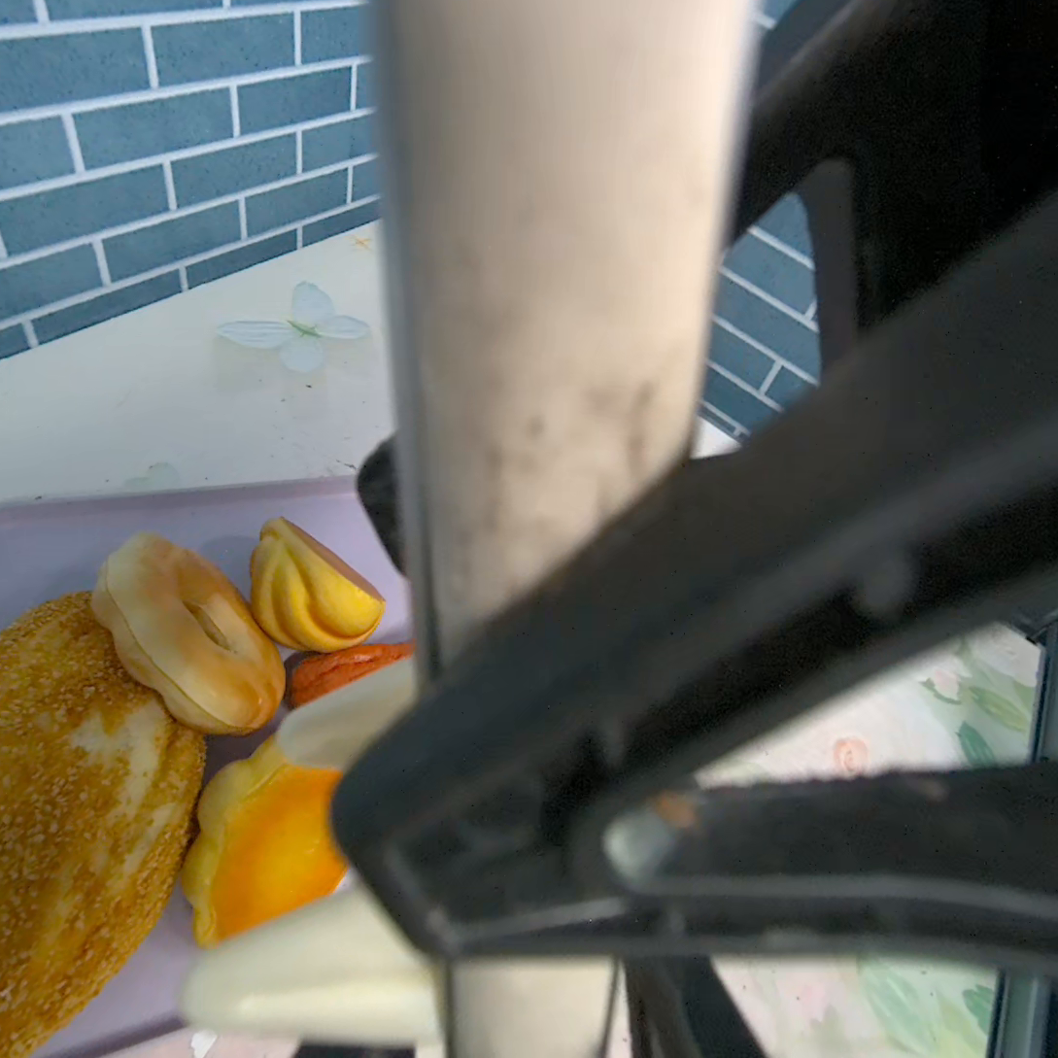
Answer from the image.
Which one is closer up, the seeded loaf @ (x=36, y=821) or the bagel @ (x=188, y=633)?
A: the bagel B: the seeded loaf
Answer: B: the seeded loaf
What's the grasp width for the fluted pastry @ (x=315, y=599)?
A: 4.0 centimeters B: 7.2 centimeters
Answer: B: 7.2 centimeters
Which sits further from the lens, the fluted pastry @ (x=315, y=599) or the orange tart shell @ (x=269, y=840)?
A: the fluted pastry B: the orange tart shell
Answer: A: the fluted pastry
